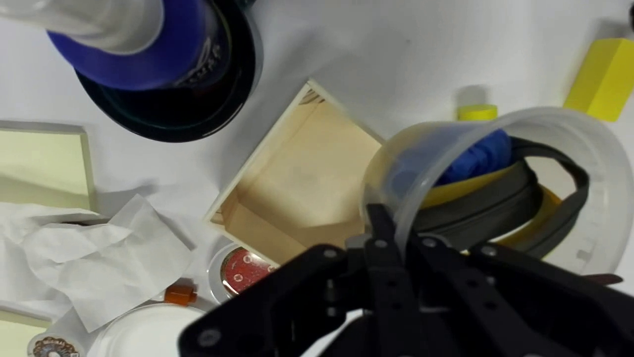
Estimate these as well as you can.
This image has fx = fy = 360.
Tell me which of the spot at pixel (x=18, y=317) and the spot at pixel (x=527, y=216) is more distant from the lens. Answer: The spot at pixel (x=18, y=317) is further away.
